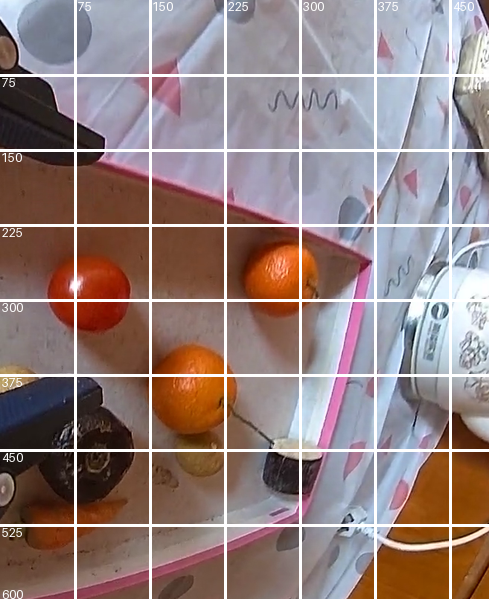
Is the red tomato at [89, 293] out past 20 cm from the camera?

No

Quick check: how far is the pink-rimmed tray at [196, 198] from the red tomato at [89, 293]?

Approx. 5.8 cm

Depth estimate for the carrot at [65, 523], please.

Approx. 17.1 cm

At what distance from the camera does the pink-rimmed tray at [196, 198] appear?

Approx. 17.8 cm

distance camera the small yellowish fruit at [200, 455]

Approx. 21.7 cm

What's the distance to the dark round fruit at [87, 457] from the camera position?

Approx. 16.6 cm

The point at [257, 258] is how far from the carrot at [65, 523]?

Approx. 15.5 cm

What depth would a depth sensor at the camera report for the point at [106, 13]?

Approx. 15.4 cm

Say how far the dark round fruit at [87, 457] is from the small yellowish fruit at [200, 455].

Approx. 6.6 cm

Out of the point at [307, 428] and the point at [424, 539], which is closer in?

The point at [307, 428]

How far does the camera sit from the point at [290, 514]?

Approx. 29.2 cm

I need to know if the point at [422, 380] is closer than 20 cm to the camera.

No

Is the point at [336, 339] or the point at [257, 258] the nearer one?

The point at [257, 258]

